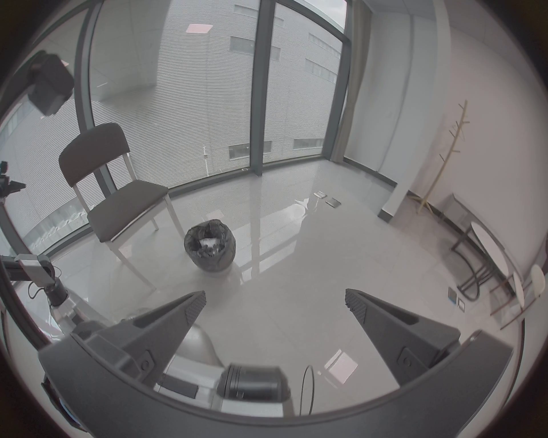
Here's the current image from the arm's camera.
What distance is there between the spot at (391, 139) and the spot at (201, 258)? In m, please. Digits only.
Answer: 2.85
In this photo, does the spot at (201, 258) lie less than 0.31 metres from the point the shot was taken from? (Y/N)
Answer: N.
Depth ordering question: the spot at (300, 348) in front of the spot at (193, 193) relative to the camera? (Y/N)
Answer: Y.
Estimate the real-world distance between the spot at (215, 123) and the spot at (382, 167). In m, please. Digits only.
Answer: 2.56
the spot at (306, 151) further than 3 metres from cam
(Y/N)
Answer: N.
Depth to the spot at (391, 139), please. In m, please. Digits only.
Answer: 1.78
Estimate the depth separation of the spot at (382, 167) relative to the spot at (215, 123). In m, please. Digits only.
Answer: 0.90
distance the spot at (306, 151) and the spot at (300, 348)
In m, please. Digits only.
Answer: 2.42
